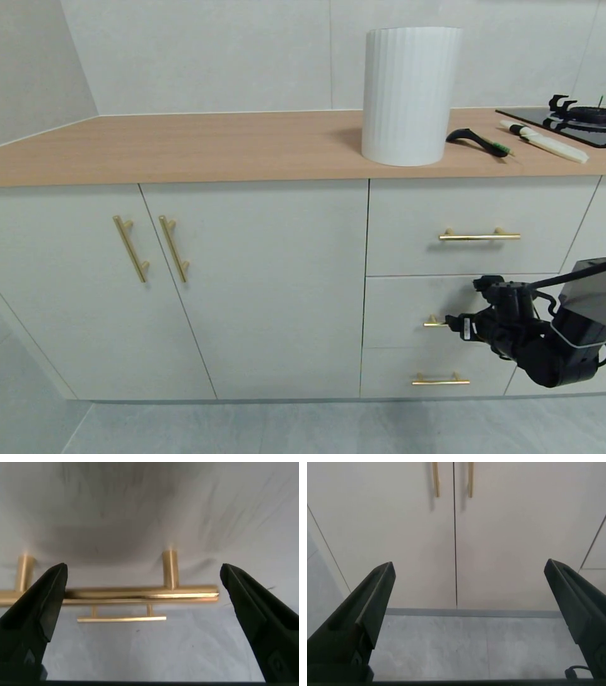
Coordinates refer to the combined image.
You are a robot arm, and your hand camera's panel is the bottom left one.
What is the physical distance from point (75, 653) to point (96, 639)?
0.196 ft

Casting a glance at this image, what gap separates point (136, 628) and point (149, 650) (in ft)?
0.19

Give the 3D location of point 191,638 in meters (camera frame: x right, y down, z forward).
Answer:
(0.099, 0.155, 0.497)

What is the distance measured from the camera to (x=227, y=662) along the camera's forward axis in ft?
1.59

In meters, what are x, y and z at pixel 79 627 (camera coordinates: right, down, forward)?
(-0.178, 0.135, 0.497)

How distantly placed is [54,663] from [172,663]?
0.29 m

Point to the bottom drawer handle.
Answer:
(121, 619)

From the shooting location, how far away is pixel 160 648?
489 millimetres

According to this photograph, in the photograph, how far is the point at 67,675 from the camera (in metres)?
0.47

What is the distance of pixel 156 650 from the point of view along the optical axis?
48.7 centimetres

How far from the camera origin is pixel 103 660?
477mm

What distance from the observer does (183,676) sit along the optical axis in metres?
0.47

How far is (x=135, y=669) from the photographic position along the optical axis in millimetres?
474

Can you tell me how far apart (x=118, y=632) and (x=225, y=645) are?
257 millimetres

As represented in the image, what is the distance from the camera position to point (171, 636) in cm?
49.7
